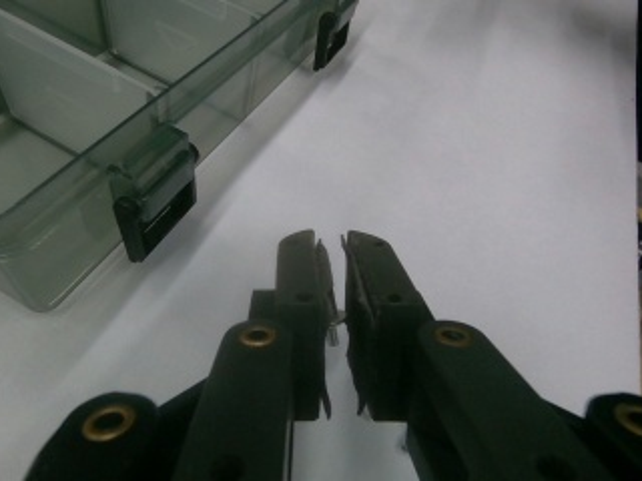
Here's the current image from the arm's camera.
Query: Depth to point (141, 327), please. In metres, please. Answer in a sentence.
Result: Point (141, 327) is at a depth of 0.110 m.
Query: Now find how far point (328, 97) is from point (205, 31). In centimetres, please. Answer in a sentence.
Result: The vector from point (205, 31) to point (328, 97) has a length of 6.1 cm.
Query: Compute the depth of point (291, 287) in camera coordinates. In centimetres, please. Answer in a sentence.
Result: Seen from the camera, point (291, 287) lies at a depth of 7.1 cm.
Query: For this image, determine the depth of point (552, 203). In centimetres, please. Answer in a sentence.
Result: Looking through the camera, point (552, 203) is about 18.3 cm away.
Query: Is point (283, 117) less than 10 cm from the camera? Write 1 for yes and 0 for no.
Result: 0
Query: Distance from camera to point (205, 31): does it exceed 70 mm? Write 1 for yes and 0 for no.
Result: 1
